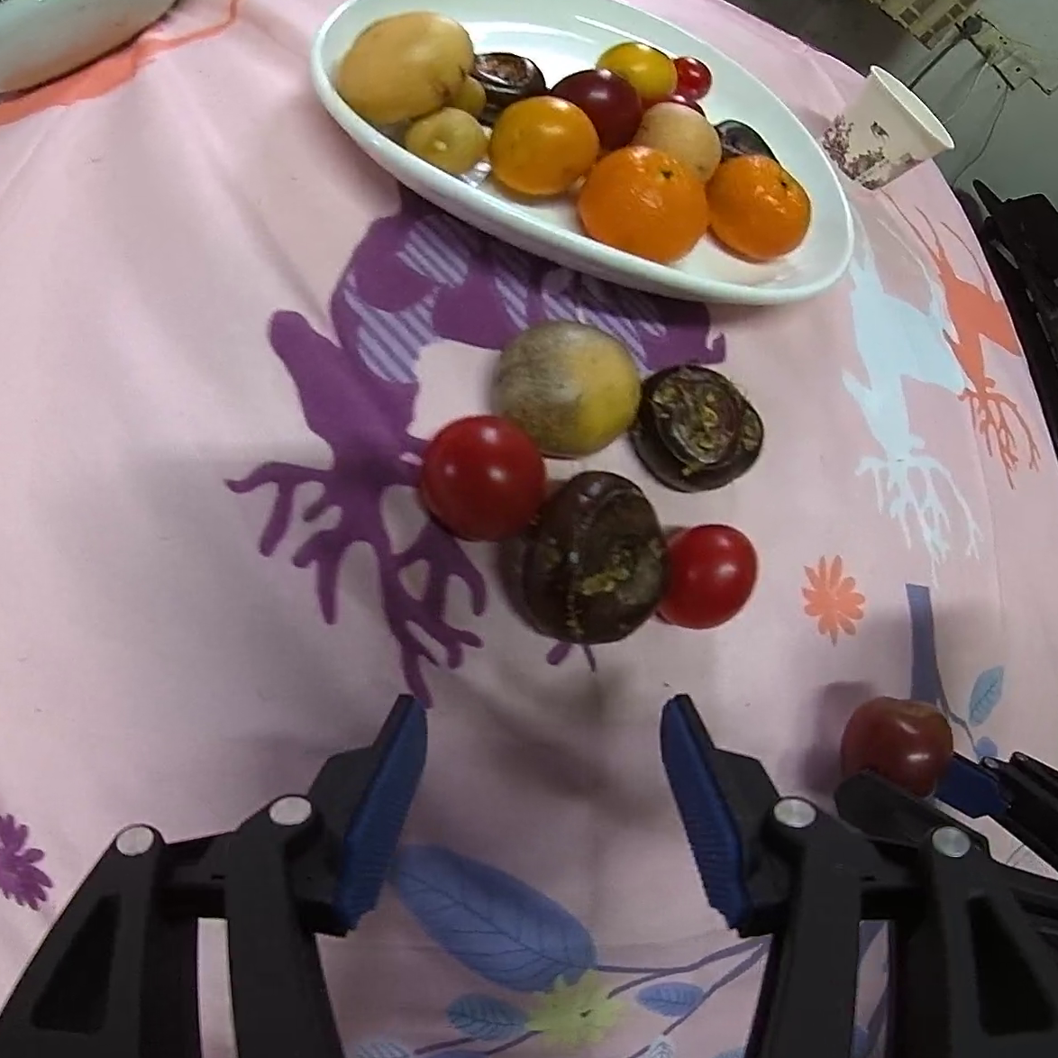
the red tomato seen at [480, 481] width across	3.0cm
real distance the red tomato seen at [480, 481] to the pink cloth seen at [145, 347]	11.1cm
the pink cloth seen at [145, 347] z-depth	12.2cm
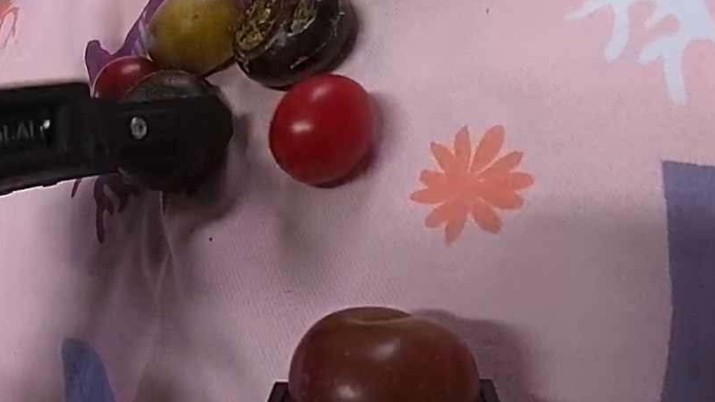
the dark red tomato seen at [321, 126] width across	2.8cm
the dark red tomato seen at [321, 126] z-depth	13.9cm
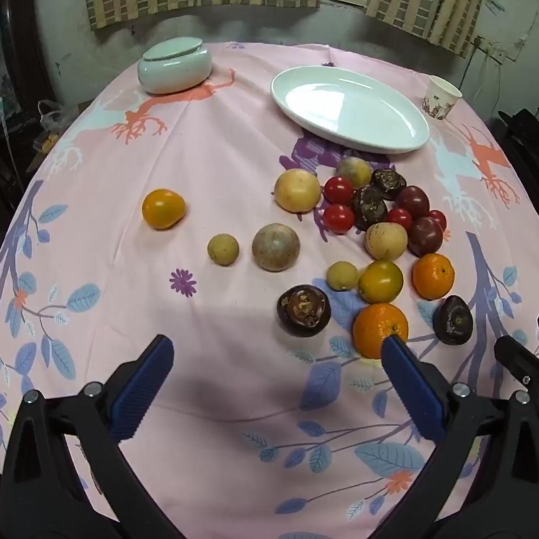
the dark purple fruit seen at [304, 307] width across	4.1cm
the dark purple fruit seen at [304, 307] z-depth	19.3cm
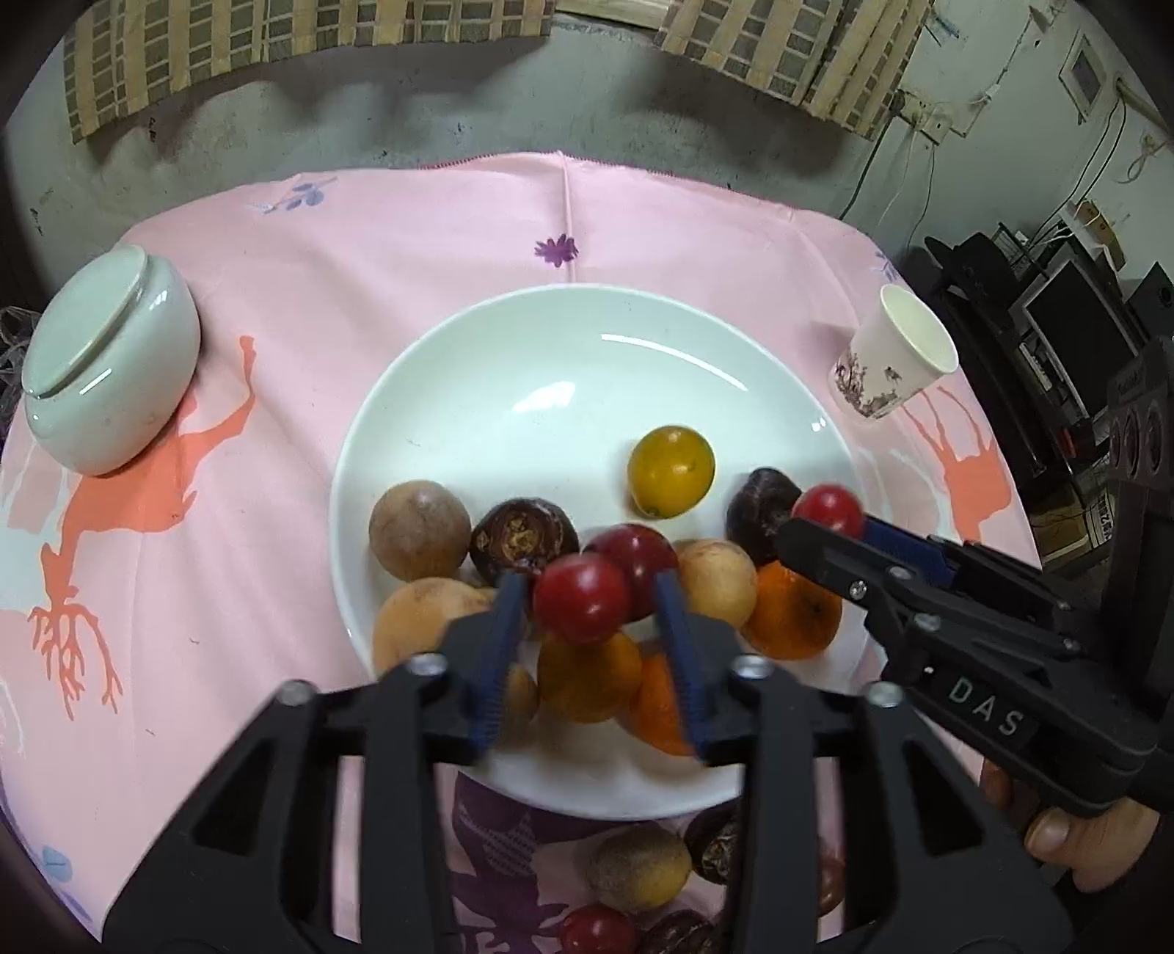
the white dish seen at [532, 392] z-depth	22.5cm
